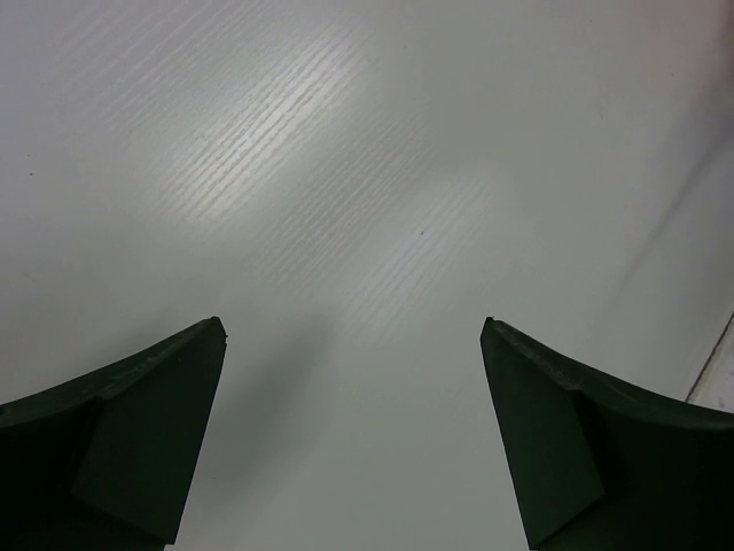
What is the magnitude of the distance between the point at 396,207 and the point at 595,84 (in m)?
0.189

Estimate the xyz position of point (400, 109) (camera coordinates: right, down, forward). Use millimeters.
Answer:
(16, -93, 249)

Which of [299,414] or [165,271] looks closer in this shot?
[165,271]

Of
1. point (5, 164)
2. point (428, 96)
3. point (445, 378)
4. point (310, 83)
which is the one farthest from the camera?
point (445, 378)

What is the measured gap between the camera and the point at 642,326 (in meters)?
0.369

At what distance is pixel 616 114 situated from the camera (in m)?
0.332

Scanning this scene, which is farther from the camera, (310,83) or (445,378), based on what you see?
(445,378)

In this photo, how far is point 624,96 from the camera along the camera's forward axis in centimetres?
33.5

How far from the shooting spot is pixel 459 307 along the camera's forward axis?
0.280 metres

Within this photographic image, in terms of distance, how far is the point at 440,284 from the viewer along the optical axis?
27.2 cm

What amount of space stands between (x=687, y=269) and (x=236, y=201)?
38.8 centimetres

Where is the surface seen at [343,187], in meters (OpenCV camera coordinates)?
(-0.015, -0.047, 0.238)

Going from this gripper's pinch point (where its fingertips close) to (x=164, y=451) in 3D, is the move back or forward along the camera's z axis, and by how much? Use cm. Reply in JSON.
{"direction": "back", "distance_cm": 4.1}

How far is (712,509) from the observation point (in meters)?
0.055

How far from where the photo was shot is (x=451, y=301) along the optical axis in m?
0.276

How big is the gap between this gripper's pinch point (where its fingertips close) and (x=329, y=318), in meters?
0.093

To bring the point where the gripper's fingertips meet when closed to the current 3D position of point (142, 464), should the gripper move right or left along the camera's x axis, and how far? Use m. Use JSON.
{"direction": "left", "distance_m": 0.044}

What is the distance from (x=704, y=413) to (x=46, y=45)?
0.237 m

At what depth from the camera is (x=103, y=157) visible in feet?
0.614

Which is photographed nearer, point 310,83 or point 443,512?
point 310,83

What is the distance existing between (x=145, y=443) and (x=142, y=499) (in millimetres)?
12

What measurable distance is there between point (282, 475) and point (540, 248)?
21.7 cm

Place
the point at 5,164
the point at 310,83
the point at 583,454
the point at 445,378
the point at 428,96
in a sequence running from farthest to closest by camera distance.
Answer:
the point at 445,378
the point at 428,96
the point at 310,83
the point at 5,164
the point at 583,454

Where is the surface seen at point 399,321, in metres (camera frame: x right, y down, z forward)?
(0.016, 0.027, 0.261)

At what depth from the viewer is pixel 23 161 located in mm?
175

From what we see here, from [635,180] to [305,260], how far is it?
0.276m

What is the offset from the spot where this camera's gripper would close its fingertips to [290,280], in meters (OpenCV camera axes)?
(-0.034, -0.016, 0.080)
